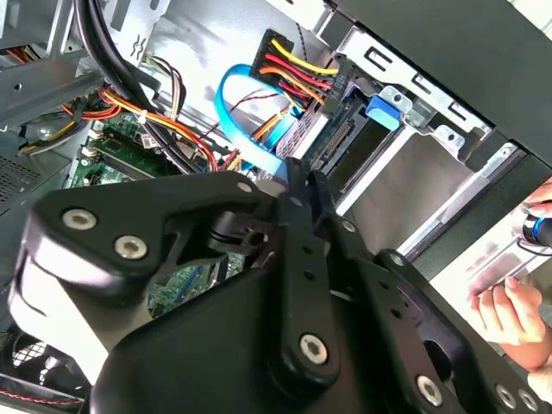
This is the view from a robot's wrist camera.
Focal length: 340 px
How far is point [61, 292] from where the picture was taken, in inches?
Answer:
Looks like 2.6 in.
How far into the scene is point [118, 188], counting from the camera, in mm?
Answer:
Roughly 84 mm.
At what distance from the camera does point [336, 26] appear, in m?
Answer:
0.136 m from the camera.
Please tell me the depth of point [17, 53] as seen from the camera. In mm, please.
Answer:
Point [17, 53] sits about 248 mm away.
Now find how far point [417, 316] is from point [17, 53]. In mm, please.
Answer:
About 310 mm apart.
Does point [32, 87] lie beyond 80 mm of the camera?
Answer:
Yes.
